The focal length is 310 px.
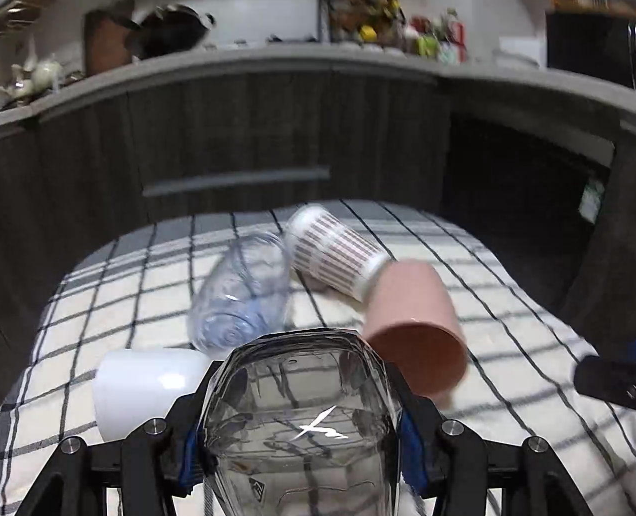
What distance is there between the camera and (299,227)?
29.3 cm

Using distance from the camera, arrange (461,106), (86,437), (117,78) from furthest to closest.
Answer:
(461,106), (117,78), (86,437)

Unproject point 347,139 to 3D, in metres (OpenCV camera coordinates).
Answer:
(0.094, -0.371, 0.904)

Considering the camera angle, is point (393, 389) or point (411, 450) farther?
point (393, 389)

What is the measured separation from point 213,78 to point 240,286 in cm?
78.0

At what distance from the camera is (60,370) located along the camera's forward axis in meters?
0.19

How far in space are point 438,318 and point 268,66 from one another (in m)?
0.85

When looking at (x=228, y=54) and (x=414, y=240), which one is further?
(x=228, y=54)

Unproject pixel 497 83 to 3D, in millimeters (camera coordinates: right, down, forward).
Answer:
(490, -491, 635)

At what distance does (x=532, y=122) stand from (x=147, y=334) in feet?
2.77

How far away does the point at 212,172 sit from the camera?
34.21 inches

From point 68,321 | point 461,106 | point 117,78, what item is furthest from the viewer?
point 461,106

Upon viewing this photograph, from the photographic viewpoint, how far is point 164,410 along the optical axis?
121 mm

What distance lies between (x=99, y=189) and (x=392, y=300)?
988mm

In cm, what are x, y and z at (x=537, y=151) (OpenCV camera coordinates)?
(52.1, -26.8, 56.4)

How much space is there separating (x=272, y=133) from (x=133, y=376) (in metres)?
0.84

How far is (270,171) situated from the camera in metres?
0.91

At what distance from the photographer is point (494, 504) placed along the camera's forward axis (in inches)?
4.58

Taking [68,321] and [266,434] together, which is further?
[68,321]

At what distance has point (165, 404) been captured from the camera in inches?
4.84

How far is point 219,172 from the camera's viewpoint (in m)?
0.88

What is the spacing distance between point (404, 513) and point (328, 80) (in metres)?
0.95

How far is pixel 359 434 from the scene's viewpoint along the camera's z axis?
0.07 metres
